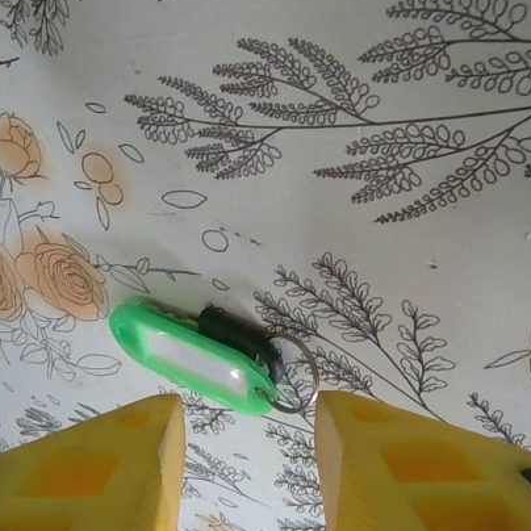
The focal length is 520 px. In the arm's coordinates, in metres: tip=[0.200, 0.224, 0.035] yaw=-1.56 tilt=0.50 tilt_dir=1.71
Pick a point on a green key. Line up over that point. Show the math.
Green key: pixel (195, 358)
Where the gripper would land: (303, 333)
Offset right in the picture: about -0.026 m
Offset up in the picture: about -0.013 m
Picture right, in the arm's axes = (cos(yaw), sin(yaw)) = (cos(-1.56), sin(-1.56)) = (0.011, -1.000)
Picture up, in the arm's axes = (-sin(yaw), cos(yaw)) = (1.000, 0.011)
Move = offset right * picture right + offset up * picture up = -0.026 * (0.011, -1.000) + (-0.013) * (1.000, 0.011) = (-0.013, 0.026) m
New position = tip + move = (0.200, 0.224) + (-0.013, 0.026) = (0.187, 0.250) m
Length of the move = sqrt((-0.013)^2 + 0.026^2) = 0.029 m
Lined up before moving (within 0.02 m)? 0.029 >= 0.02, so no
